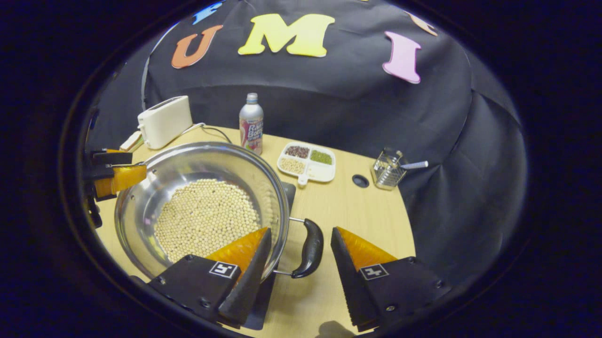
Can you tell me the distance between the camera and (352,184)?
1.275 ft

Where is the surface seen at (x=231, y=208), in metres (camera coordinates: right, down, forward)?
(-0.109, 0.063, 0.214)

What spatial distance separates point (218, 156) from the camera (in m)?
0.229

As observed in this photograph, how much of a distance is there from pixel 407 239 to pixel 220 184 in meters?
0.422

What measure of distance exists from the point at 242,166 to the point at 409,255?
40.6cm

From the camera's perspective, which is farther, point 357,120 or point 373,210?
point 357,120

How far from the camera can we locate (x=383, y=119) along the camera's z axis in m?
0.503

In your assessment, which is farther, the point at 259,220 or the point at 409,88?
the point at 409,88

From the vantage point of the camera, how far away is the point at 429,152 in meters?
0.519

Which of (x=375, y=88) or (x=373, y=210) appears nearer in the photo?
(x=373, y=210)

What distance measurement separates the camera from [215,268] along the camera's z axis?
60 millimetres

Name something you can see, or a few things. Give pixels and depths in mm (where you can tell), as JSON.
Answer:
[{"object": "cooktop", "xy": [288, 191]}, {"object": "wire holder", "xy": [388, 171]}, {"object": "pot", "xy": [188, 164], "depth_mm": 220}]

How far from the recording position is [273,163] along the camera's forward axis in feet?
1.377

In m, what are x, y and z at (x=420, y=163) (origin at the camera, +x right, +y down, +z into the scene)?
(0.287, -0.025, 0.285)

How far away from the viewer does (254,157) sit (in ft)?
0.699

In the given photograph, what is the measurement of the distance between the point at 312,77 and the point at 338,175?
40.2 cm

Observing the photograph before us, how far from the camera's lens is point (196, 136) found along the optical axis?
0.466 metres

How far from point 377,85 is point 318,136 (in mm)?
348
